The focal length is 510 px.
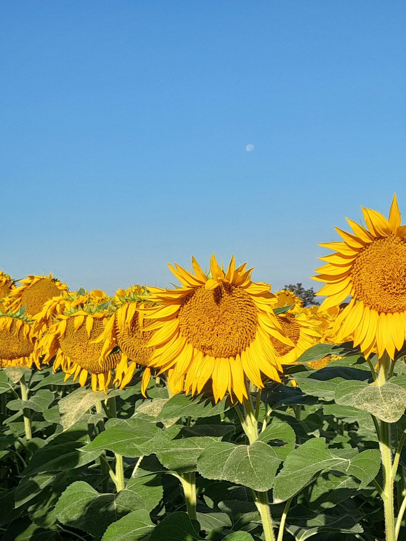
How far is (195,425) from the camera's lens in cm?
252

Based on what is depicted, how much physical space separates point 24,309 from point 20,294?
1.11 meters

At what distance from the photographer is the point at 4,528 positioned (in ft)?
12.8

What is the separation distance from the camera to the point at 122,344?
115 inches

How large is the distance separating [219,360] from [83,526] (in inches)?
42.9

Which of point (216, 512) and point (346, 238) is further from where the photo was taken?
point (216, 512)

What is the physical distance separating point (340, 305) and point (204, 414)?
2.61 feet

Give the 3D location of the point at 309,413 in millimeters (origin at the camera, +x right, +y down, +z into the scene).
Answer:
(975, 1307, 4625)

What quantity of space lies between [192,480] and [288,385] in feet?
6.13

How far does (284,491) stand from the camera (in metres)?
1.74

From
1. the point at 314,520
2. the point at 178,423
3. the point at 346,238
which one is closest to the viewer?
the point at 346,238

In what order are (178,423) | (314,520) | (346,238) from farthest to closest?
(178,423) → (314,520) → (346,238)

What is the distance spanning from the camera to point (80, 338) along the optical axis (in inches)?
128

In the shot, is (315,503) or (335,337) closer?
(335,337)

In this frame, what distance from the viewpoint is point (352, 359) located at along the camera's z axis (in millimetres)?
2562

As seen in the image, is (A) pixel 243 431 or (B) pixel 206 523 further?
(A) pixel 243 431

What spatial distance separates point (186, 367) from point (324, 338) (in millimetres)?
2936

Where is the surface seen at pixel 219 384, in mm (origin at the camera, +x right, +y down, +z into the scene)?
(72, 502, 2223)

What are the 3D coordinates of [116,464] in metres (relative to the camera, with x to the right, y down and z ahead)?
(-0.50, 1.11, 2.89)

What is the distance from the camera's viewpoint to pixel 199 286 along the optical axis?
220cm

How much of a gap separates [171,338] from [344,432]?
2.64 m

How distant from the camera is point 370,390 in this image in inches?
76.2

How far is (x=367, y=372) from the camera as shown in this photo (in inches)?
99.0
